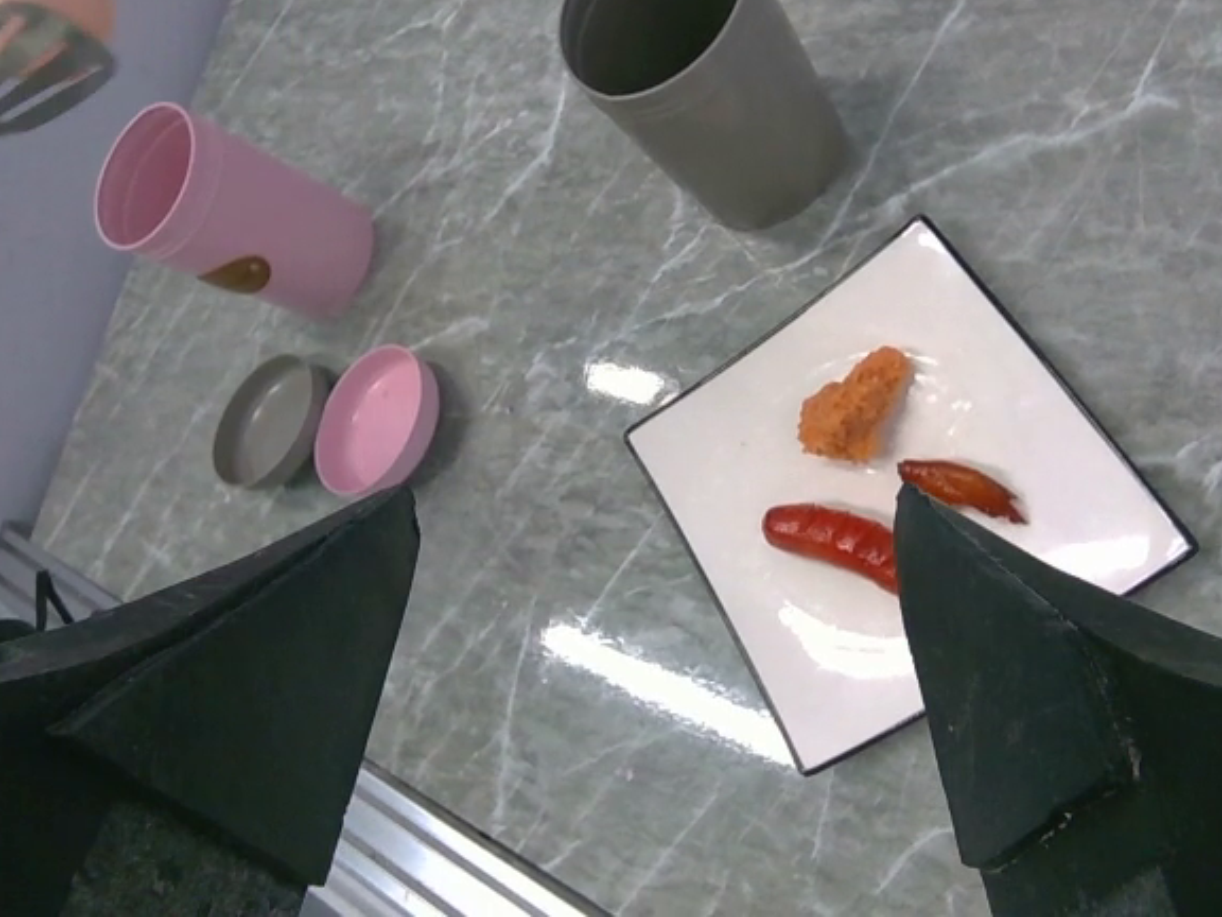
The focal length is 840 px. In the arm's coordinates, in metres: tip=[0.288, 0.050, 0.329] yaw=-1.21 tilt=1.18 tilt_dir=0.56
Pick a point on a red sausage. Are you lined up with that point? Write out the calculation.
Red sausage: pixel (845, 540)
Where the gripper would land if it went straight down: (949, 581)
Error right in the picture ≈ -0.043 m
Error up in the picture ≈ 0.021 m
Picture right, in the arm's axes = (cos(yaw), sin(yaw)) = (cos(-1.21), sin(-1.21)) = (0.353, -0.936)
Picture up, in the arm's axes = (-sin(yaw), cos(yaw)) = (0.936, 0.353)
Move = error right × picture right + error up × picture up = -0.043 × (0.353, -0.936) + 0.021 × (0.936, 0.353) = (0.004, 0.048) m
Goal = tip + move = (0.288, 0.050) + (0.004, 0.048) = (0.292, 0.098) m
Length of the move = √(0.004² + 0.048²) = 0.048 m
Lined up (within 0.02 m)? 0.048 ≥ 0.02, so no
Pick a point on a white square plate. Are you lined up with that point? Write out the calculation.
White square plate: pixel (817, 629)
Where the gripper would land if it went straight down: (949, 581)
Error right in the picture ≈ -0.065 m
Error up in the picture ≈ -0.023 m
Picture right, in the arm's axes = (cos(yaw), sin(yaw)) = (cos(-1.21), sin(-1.21)) = (0.353, -0.936)
Picture up, in the arm's axes = (-sin(yaw), cos(yaw)) = (0.936, 0.353)
Move = error right × picture right + error up × picture up = -0.065 × (0.353, -0.936) + (-0.023) × (0.936, 0.353) = (-0.044, 0.053) m
Goal = tip + move = (0.288, 0.050) + (-0.044, 0.053) = (0.244, 0.103) m
Length of the move = √((-0.044)² + 0.053²) = 0.069 m
Lined up (within 0.02 m)? 0.069 ≥ 0.02, so no
